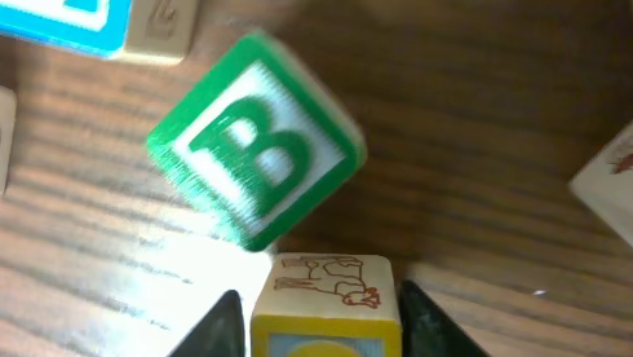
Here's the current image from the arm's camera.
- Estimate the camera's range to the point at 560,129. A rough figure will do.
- About 10 centimetres.
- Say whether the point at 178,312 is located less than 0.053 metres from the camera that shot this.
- no
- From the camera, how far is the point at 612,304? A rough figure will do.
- It's about 11 centimetres away.
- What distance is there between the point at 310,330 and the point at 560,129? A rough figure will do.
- My estimate is 7 centimetres.
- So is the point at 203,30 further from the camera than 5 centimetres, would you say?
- yes
